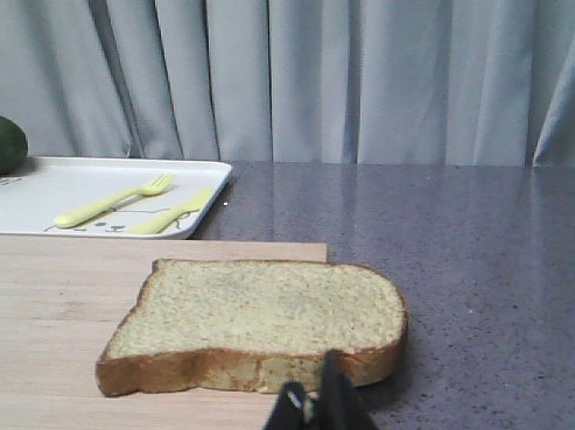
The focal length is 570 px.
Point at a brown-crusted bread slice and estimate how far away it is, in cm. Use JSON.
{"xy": [229, 325], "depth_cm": 27.9}
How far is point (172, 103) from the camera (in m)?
0.756
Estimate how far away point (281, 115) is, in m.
0.748
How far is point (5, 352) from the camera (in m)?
0.285
